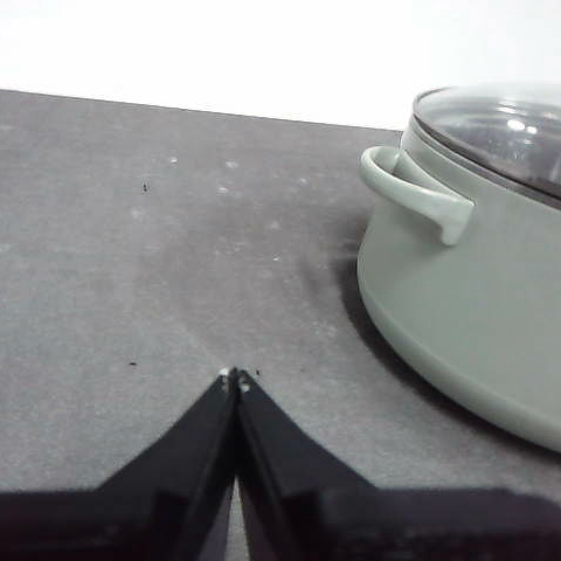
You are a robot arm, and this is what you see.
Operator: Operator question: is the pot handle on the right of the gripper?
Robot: yes
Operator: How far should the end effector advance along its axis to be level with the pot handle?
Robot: about 13.2 cm
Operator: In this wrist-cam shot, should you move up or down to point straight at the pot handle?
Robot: up
